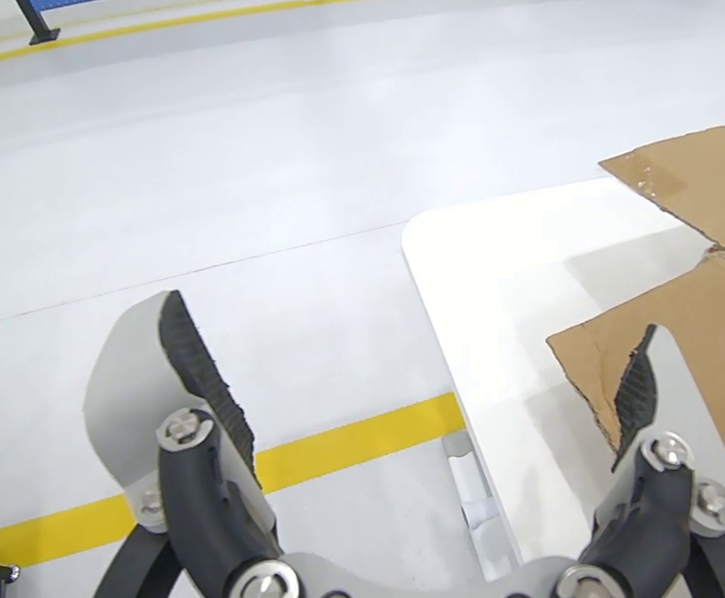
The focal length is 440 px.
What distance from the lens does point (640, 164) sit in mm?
296

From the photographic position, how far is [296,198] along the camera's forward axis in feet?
4.964

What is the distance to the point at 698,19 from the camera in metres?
2.195

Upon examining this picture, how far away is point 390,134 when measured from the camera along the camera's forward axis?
1.687 meters

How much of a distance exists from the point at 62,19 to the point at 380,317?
7.879ft

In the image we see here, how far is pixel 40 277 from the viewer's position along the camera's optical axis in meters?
1.381

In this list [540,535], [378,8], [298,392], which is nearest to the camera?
[540,535]

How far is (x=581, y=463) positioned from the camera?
0.317 metres

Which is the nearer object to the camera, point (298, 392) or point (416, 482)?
point (416, 482)

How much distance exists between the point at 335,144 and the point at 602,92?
119.1cm

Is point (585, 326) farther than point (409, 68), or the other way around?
point (409, 68)

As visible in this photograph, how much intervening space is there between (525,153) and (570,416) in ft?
4.804

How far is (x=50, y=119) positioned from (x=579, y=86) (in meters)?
2.206

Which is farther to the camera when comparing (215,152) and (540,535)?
(215,152)

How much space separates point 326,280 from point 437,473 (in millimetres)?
620

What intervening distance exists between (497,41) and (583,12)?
2.115 feet

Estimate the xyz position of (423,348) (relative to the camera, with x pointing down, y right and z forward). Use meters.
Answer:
(0.130, 0.159, 1.149)

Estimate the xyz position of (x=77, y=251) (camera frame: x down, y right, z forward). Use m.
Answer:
(-0.146, -0.867, 1.438)

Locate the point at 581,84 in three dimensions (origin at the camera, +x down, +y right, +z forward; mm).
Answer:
(-960, 964, 1842)

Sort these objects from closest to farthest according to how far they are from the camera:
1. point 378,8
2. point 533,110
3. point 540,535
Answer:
1. point 540,535
2. point 533,110
3. point 378,8

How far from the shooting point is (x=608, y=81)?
1.842m

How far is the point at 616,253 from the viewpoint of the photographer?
0.435 metres

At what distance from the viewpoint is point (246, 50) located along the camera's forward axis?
2124mm
